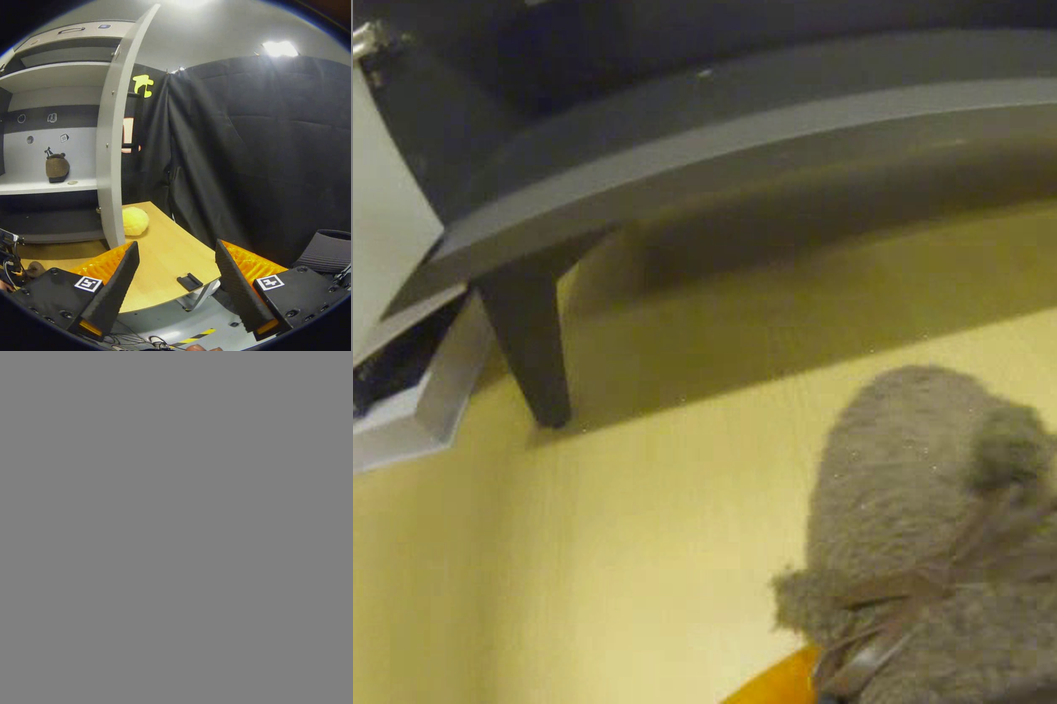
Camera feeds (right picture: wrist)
Estimate the distance that separates the wood floor at pixel [579, 529] and the fuzzy shoe at pixel [956, 580]. Reply in plain English.
=> Roughly 5.7 inches.
Tell me how far into the scene the spot at [505, 585] sits, measured from the camera. Reply in plain English.
=> I'd say 7.3 inches.
what is distance of the fuzzy shoe at pixel [956, 580] to the camera
Reply in plain English.
=> The depth is 3.7 inches.
What's the z-distance of the wood floor at pixel [579, 529] from the camera? Reply in plain English.
=> I'd say 7.7 inches.
How far back from the lens is the spot at [665, 278]? Reply in plain English.
=> 12.0 inches or so.
depth from camera for the spot at [893, 636]
Reply in plain English.
=> Looks like 3.5 inches.
The spot at [640, 141] further away than the spot at [963, 98]? Answer yes or no.
=> yes
Tell me the distance between the camera and the spot at [521, 167]. Reply in plain English.
=> 8.6 inches from the camera.
